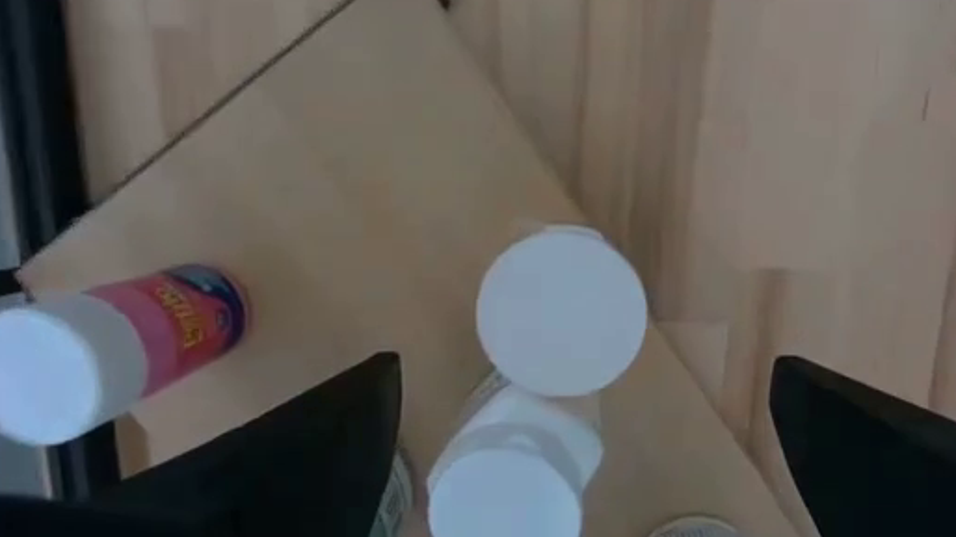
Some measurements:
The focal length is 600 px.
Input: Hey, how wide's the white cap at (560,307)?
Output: 4.4 cm
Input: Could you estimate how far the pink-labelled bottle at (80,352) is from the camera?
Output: 15.5 cm
